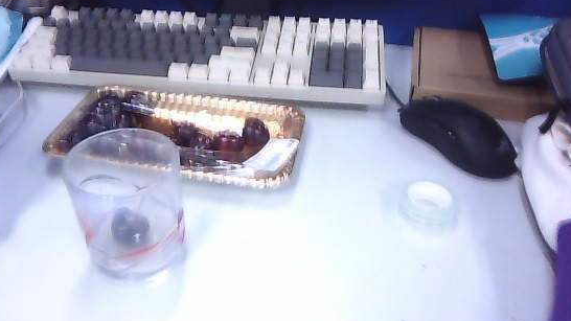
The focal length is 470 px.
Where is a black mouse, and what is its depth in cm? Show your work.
Position in the image: (469, 137)
Opposite edges: (417, 100), (515, 171)
Apparent span = sqrt((515 - 417)^2 + (171 - 100)^2) = 121 px
Real span: about 11.6 cm
Depth = focal length * real span / apparent span = 470 * 11.6 / 121 = 45.1 cm
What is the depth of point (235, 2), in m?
0.653
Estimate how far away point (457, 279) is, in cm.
35.8
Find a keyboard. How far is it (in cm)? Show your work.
Position in the image: (325, 61)
Opposite edges: (22, 46), (382, 63)
Apparent span = sqrt((382 - 22)^2 + (63 - 46)^2) = 360 px
Real span: about 43.6 cm
Depth = focal length * real span / apparent span = 470 * 43.6 / 360 = 56.9 cm
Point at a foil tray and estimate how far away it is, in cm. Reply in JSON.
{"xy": [160, 109], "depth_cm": 52.1}
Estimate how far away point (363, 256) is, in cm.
37.5
